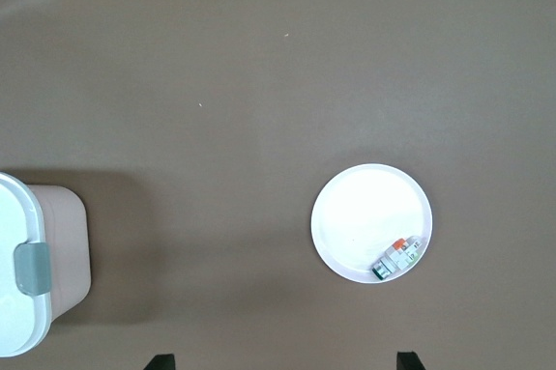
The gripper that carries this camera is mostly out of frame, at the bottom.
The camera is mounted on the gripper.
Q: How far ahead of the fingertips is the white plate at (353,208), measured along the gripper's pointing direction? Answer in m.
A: 0.424 m.
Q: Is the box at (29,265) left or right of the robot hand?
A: Left.
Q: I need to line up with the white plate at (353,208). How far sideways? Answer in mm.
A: 79 mm to the right.
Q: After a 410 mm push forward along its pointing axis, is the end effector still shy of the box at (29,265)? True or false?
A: False.
